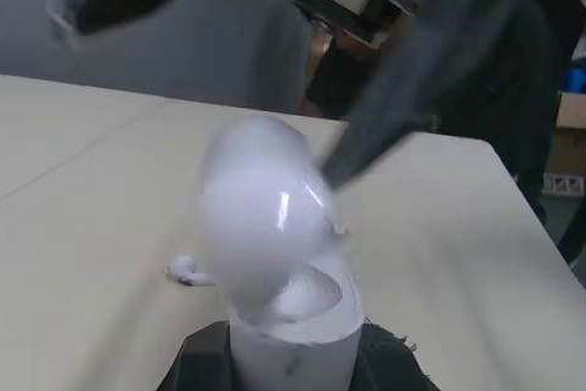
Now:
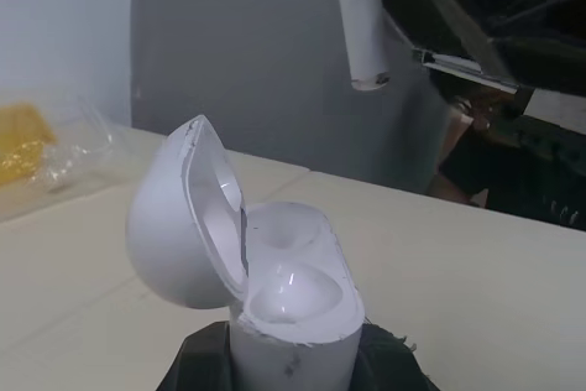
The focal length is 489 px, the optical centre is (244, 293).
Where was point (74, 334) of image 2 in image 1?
out of view
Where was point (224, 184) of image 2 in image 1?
moved
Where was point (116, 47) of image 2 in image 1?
out of view
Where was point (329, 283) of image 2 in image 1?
moved
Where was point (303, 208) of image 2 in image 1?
moved
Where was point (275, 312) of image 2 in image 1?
moved
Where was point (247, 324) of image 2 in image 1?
moved
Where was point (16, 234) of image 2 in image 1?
out of view
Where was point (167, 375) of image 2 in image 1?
on the gripper
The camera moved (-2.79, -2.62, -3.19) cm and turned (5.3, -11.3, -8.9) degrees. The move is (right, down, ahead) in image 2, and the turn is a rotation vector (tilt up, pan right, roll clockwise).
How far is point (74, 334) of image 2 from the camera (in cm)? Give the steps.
Same point in image 1: out of view, so can't triangulate
Estimated depth ≈ 30.1 cm
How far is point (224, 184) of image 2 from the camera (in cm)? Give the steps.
Same point in image 1: it moved, so can't triangulate
Estimated depth ≈ 9.2 cm
